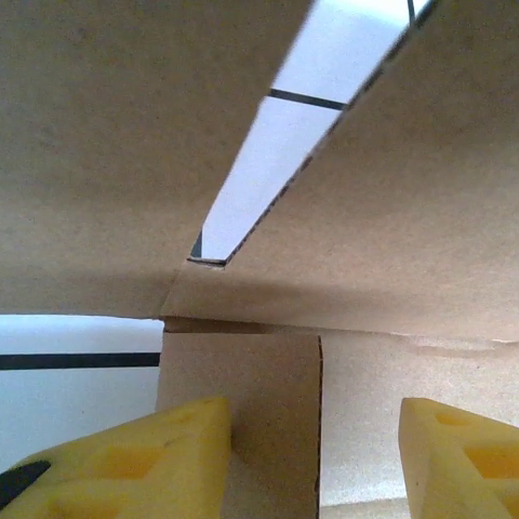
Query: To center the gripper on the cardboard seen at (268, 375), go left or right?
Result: Left.
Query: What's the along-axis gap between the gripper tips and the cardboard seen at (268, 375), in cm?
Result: 1.0cm.
